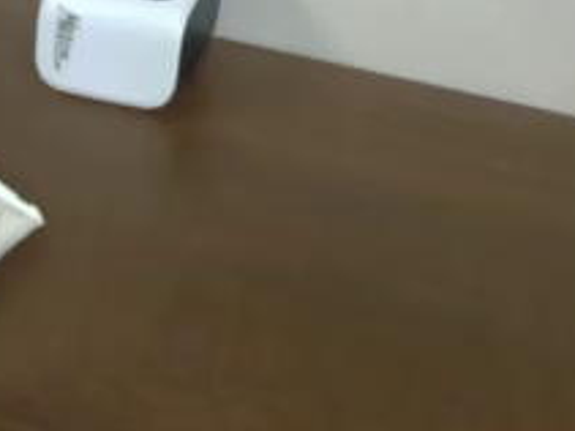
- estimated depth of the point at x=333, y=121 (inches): 22
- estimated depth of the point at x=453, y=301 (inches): 16
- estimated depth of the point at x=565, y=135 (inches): 23
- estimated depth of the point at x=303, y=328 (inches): 15
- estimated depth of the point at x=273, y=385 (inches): 14
